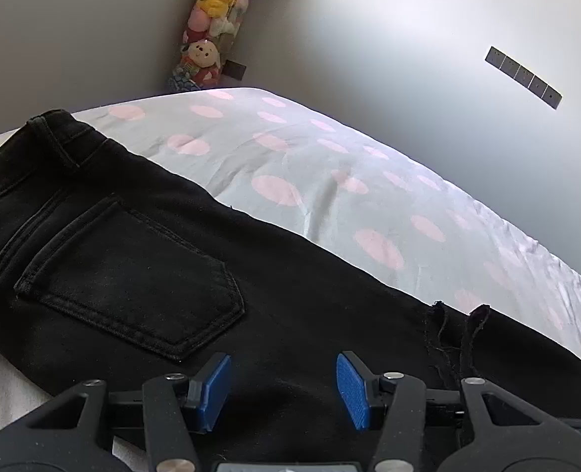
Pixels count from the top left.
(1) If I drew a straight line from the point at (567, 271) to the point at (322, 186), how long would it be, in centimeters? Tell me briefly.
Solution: The distance separating the point at (567, 271) and the point at (322, 186) is roughly 95.1cm.
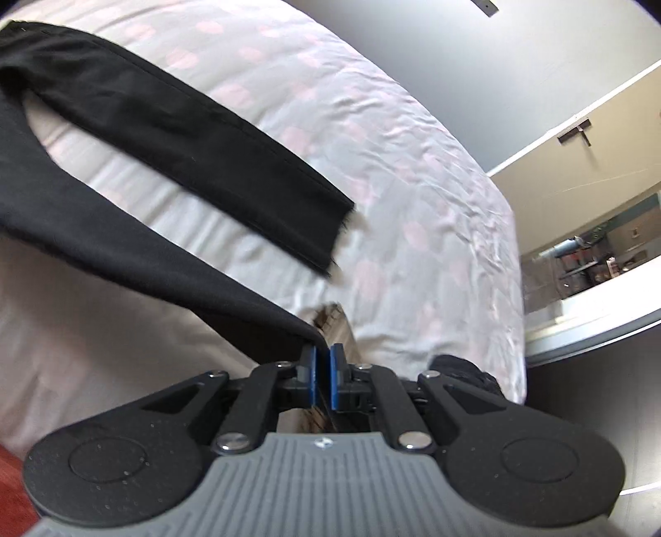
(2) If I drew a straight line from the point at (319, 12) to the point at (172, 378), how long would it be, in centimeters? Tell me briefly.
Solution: The distance separating the point at (319, 12) and the point at (172, 378) is roughly 200.9cm.
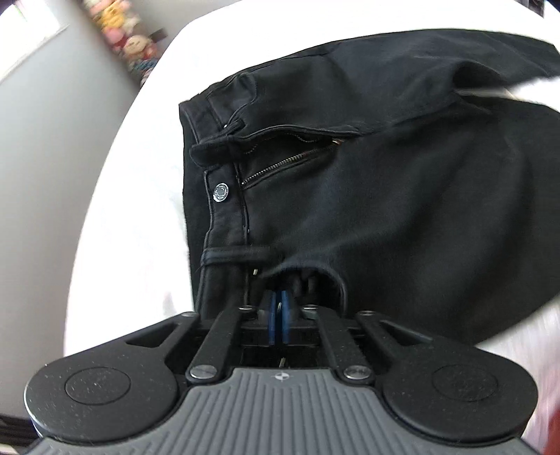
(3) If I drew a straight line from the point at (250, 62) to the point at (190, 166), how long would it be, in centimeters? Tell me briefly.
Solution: The distance separating the point at (250, 62) and the point at (190, 166) is roughly 23.1cm.
